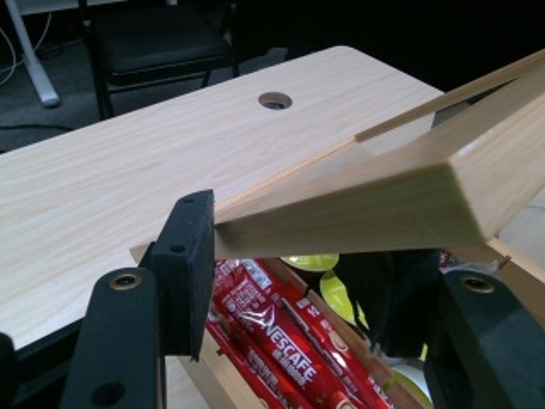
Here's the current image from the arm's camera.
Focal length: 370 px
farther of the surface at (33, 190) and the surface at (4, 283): the surface at (33, 190)
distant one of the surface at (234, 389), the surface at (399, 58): the surface at (399, 58)
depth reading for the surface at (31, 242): 0.327 m
